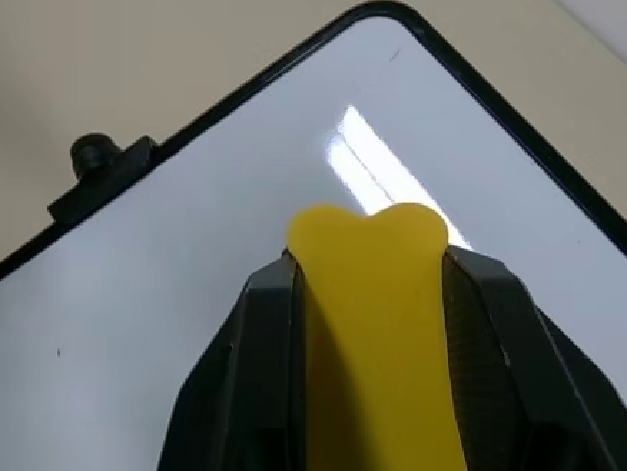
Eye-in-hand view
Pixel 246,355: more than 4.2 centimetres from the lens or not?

yes

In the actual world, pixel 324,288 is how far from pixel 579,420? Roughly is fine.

roughly 5 centimetres

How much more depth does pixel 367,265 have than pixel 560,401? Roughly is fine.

roughly 3 centimetres

